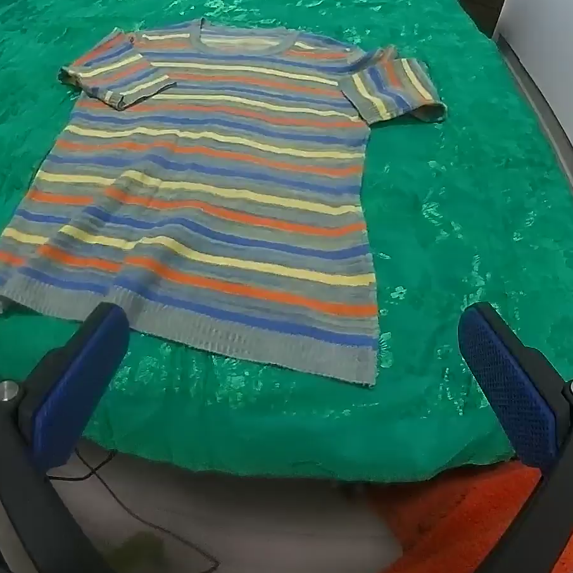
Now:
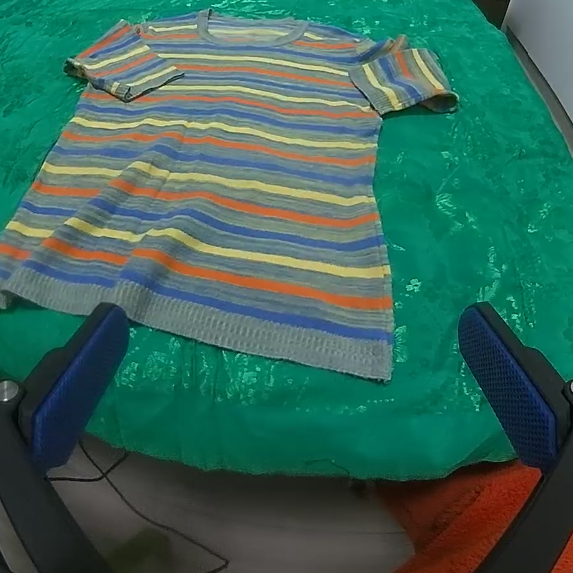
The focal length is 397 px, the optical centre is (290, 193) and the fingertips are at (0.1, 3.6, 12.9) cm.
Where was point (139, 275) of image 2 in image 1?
[132, 282]
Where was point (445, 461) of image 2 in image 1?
[429, 464]
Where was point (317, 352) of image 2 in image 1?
[304, 358]
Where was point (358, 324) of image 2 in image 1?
[344, 331]
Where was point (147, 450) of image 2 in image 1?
[139, 452]
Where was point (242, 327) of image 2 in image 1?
[232, 333]
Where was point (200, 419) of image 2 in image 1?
[190, 422]
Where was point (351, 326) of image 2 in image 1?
[337, 333]
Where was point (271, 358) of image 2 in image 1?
[260, 362]
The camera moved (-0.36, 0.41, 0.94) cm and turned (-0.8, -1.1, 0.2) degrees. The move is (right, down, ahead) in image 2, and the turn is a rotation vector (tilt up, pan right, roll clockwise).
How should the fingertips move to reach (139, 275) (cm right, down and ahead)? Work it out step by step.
In image 1: (132, 282)
Lens distortion: too large to triangulate
Estimated depth ≈ 29.7 cm
Right of the camera ≈ -12.1 cm
Down from the camera ≈ 6.6 cm
Offset = (right, down, depth) - fingertips = (-12.1, 6.6, 29.7) - (0.1, 3.6, 12.9) = (-12.2, 3.0, 16.8) cm
Between the fingers? no
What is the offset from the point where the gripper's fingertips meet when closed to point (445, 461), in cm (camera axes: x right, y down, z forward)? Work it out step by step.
In image 1: (429, 464)
Lens distortion: too large to triangulate
Estimated depth ≈ 23.0 cm
Right of the camera ≈ 11.6 cm
Down from the camera ≈ 20.1 cm
Offset = (right, down, depth) - fingertips = (11.6, 20.1, 23.0) - (0.1, 3.6, 12.9) = (11.5, 16.5, 10.1) cm
Between the fingers? no
